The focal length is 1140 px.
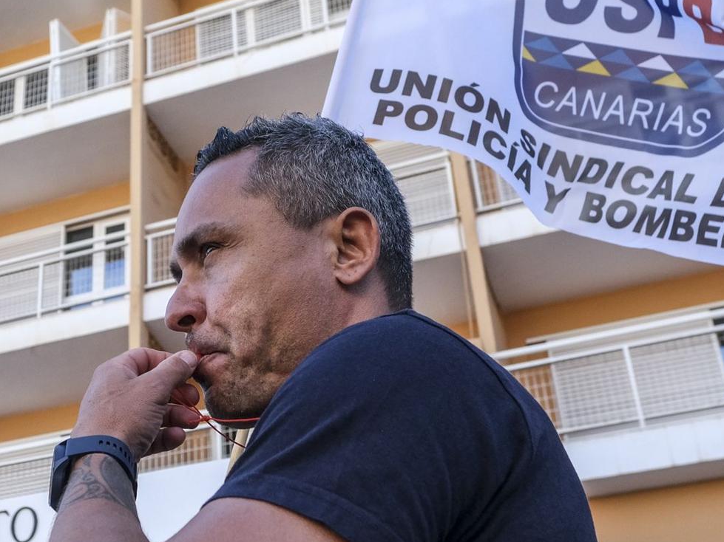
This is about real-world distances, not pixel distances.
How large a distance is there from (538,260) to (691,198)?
958 centimetres

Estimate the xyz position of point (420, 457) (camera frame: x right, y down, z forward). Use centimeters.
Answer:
(6, 20, 125)

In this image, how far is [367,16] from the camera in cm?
484

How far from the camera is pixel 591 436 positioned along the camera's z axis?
1133cm

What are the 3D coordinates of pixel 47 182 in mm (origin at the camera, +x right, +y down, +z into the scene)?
(-4850, -1376, 17383)

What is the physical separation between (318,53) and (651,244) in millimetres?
11384

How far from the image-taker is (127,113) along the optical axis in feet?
52.9

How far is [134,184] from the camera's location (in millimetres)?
15381

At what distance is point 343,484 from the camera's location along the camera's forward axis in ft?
3.91

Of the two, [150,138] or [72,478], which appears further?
[150,138]

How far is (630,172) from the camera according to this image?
460 cm

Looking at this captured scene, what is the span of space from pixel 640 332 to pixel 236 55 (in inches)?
263

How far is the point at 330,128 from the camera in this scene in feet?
6.46

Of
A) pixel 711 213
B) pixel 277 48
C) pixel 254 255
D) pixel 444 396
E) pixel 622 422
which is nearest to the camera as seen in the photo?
pixel 444 396

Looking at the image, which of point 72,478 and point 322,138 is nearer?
point 72,478

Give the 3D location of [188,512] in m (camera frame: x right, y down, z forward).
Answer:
(-1.49, 2.07, 9.76)

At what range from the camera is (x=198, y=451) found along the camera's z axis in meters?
13.3

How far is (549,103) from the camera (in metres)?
4.76

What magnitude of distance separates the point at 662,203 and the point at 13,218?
15040 mm

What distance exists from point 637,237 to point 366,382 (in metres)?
3.38

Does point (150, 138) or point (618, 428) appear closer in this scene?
point (618, 428)

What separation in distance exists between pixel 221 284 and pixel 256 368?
0.14 m

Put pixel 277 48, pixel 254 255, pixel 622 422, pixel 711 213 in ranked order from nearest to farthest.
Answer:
1. pixel 254 255
2. pixel 711 213
3. pixel 622 422
4. pixel 277 48
